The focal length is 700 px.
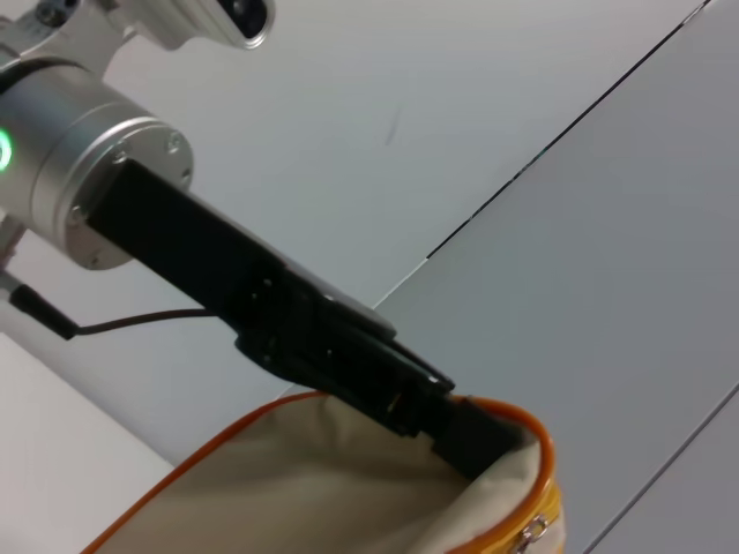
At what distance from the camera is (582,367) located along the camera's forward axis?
65.8cm

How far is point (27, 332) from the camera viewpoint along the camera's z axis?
0.700 m

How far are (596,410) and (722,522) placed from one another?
0.136m

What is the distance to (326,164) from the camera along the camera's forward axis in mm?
762

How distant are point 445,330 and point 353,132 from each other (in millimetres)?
240

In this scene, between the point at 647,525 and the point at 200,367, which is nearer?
the point at 647,525

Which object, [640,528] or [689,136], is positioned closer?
[640,528]

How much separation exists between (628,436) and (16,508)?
486mm

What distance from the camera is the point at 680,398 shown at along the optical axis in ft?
1.936

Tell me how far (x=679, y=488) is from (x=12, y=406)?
0.549m

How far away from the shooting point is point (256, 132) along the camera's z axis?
2.367 ft

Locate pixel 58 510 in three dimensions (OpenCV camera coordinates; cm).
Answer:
(-25.5, 18.5, 56.4)

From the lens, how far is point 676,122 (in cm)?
78.3

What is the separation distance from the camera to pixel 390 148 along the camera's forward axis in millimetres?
782

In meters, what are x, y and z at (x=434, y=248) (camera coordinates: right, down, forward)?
(0.072, -0.037, 0.870)

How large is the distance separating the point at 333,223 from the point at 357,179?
57mm

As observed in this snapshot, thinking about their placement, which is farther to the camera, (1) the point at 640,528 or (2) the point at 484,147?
(2) the point at 484,147

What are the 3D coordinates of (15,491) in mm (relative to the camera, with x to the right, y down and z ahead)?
(-273, 160, 532)

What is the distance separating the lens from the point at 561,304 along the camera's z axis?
71.5 centimetres

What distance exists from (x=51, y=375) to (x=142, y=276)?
13.1 centimetres

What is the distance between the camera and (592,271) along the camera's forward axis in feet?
2.361
